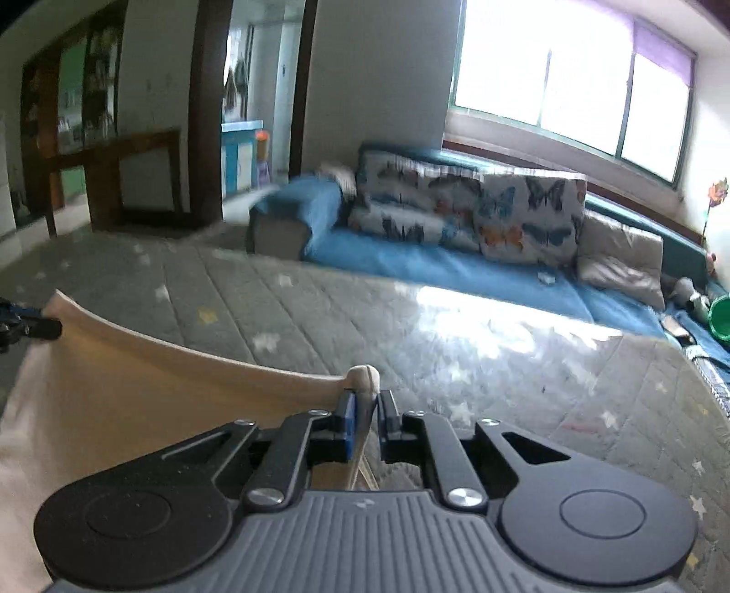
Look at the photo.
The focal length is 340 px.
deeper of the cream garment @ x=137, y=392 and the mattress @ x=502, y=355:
mattress
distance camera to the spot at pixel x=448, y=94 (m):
1.5
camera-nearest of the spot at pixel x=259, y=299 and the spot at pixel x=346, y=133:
spot at pixel x=259, y=299
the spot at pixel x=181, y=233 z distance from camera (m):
2.2
